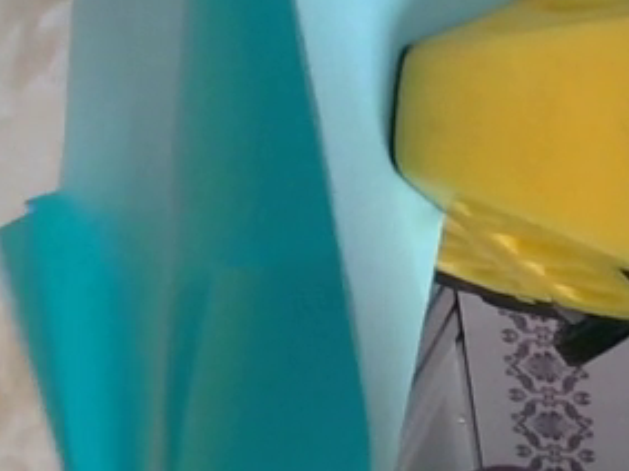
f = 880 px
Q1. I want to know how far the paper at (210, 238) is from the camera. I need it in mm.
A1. About 87 mm.

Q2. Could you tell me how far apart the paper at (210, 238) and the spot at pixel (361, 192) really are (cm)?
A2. The distance is about 1.7 cm.

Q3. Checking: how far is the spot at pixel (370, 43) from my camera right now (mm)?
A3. Estimated at 94 mm.

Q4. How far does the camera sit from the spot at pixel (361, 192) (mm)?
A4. Somewhere near 93 mm.

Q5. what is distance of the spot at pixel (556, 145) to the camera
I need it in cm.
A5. Its depth is about 10.2 cm.

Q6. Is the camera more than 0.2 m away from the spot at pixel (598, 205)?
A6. No

